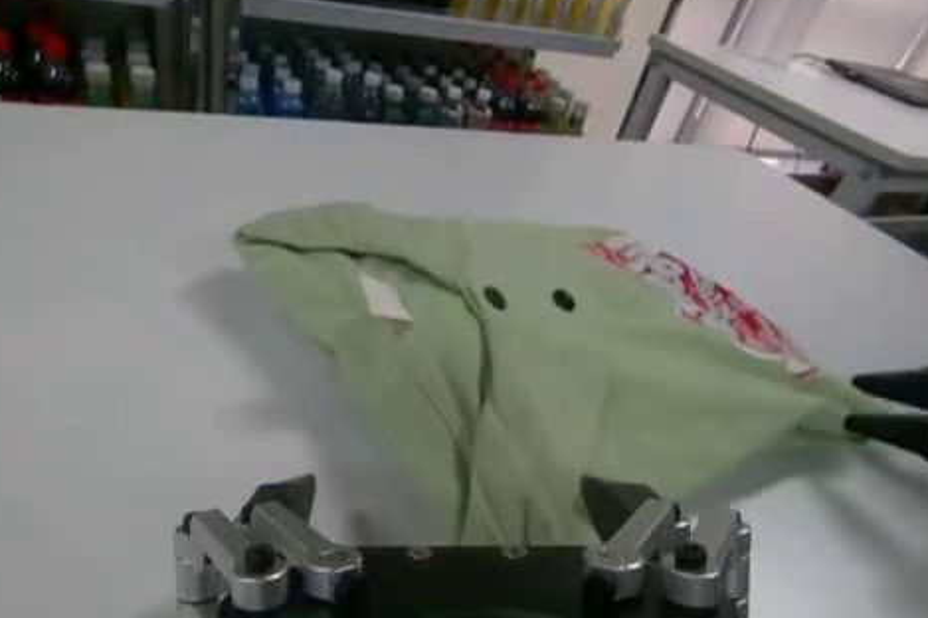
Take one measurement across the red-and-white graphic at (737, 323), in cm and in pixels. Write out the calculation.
True span ≈ 14.1 cm
Endpoints: (605, 241), (815, 372)
Span in the image = √((815 - 605)² + (372 - 241)²) = 248 px
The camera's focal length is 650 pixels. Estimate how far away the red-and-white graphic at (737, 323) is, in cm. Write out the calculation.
Distance = focal length × true span / span in the image = 650 × 14.1 / 248 = 37.0 cm
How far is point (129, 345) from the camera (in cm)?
29.0
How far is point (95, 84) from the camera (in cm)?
107.2
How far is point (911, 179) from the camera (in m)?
1.048
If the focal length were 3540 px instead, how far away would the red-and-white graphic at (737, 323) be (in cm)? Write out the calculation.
Distance = focal length × true span / span in the image = 3540 × 14.1 / 248 = 201.3 cm
